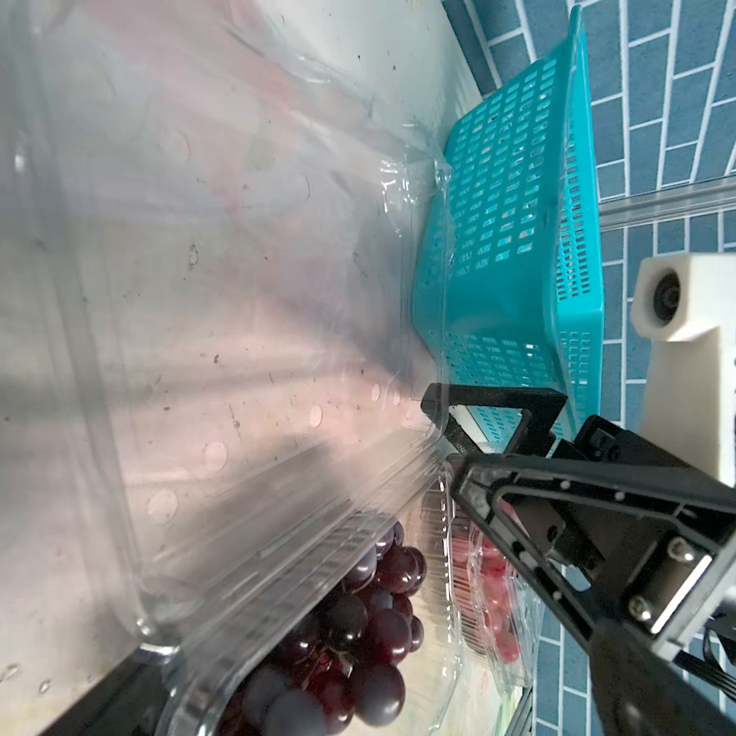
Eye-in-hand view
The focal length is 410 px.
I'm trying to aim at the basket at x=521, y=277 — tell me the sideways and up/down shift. Right: 7.4cm / up: 3.8cm
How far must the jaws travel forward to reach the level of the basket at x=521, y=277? Approximately 16.9cm
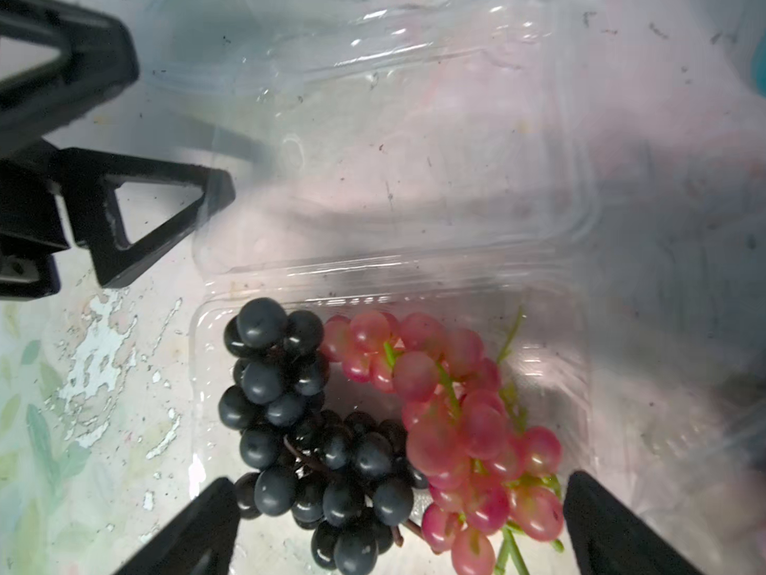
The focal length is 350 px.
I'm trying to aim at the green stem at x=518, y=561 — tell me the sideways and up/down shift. Right: 6.0cm / down: 9.4cm
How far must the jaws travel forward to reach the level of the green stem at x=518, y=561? Approximately 3.2cm
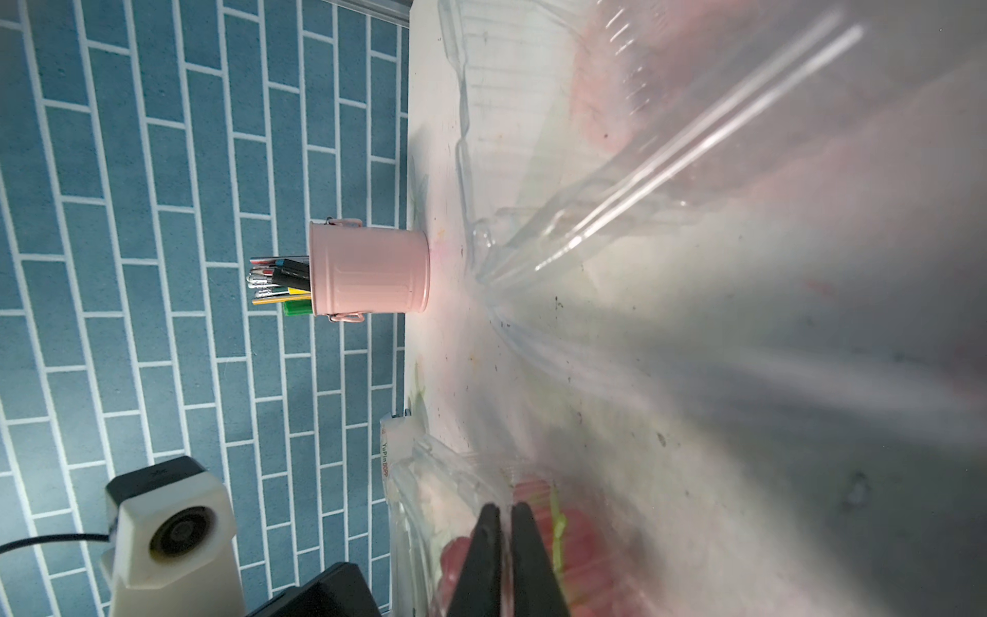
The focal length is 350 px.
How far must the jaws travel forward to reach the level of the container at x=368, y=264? Approximately 27.4cm
